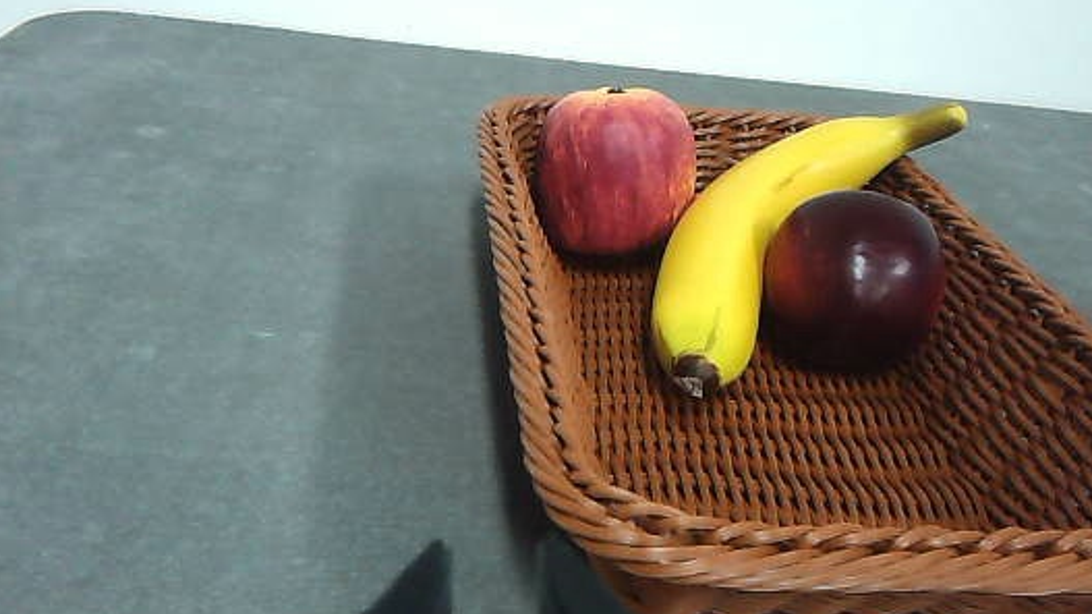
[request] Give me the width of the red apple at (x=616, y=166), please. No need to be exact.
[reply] 7 cm
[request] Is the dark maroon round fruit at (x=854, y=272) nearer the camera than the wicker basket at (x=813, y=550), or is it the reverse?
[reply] The wicker basket
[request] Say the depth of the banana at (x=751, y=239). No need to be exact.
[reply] 36 cm
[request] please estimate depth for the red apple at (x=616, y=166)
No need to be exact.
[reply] 38 cm
